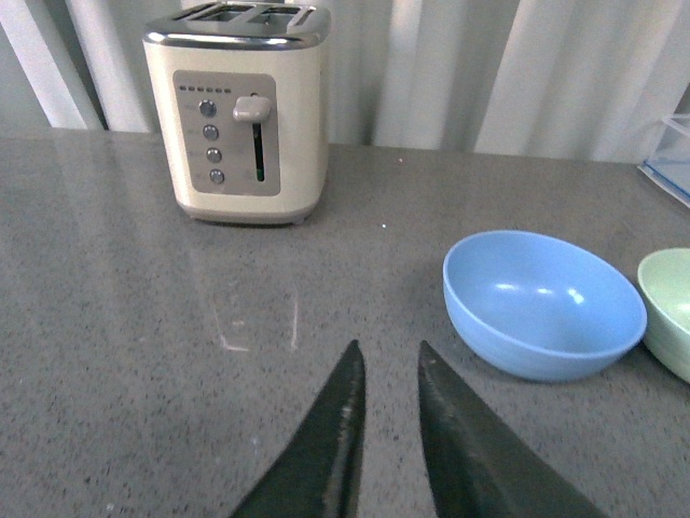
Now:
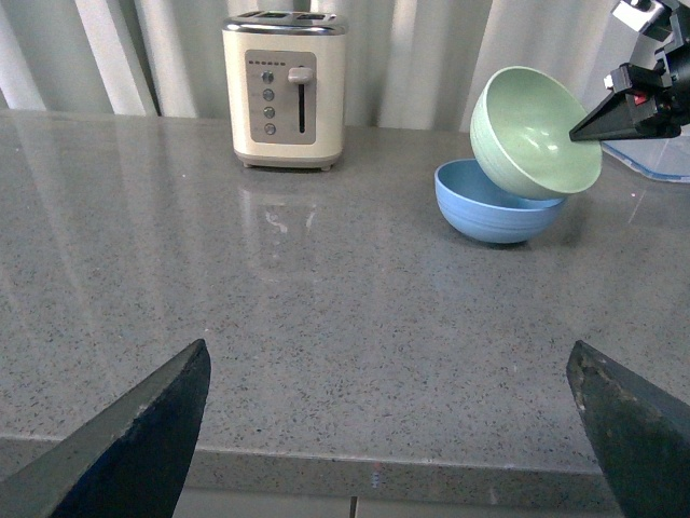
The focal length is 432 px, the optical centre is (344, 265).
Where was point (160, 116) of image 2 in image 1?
[105, 129]
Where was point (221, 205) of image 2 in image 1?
[144, 291]
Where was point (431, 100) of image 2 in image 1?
[439, 114]
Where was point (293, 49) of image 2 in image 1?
[242, 70]
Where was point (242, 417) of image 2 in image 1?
out of view
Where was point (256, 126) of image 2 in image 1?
[197, 173]
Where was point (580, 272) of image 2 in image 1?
[664, 439]
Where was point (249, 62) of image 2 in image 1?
[180, 87]
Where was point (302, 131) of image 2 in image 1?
[261, 179]
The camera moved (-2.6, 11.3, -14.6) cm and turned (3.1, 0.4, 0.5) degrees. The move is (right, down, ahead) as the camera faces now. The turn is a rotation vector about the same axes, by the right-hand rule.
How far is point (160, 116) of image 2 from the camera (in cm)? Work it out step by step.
In image 1: (105, 129)
Lens distortion: small
Corrected for the turn = (105, 129) rotated by (-3.1, -0.4, -0.5) degrees = (104, 156)
Disparity in x = 104 - 160 = -56 px
Pixels from centre = 104 - 344 = -240 px
Depth = (focal length · move right - pixels from centre · move ahead) / disparity = (432 · (-2.6) - (-240) · (-14.6)) / (-56) = (-1123.2 - 3504) / (-56) = -4627.2 / (-56) = 82.6 cm
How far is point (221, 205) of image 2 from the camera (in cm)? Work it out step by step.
In image 1: (144, 291)
Lens distortion: small
Corrected for the turn = (144, 291) rotated by (-3.1, -0.4, -0.5) degrees = (140, 316)
Disparity in y = 316 - 205 = 111 px
Pixels from centre = 316 - 265 = 51 px
Depth = (focal length · move down - pixels from centre · move ahead) / disparity = (432 · 11.3 - 51 · (-14.6)) / 111 = (4881.6 - (-744.6)) / 111 = 5626.2 / 111 = 50.7 cm
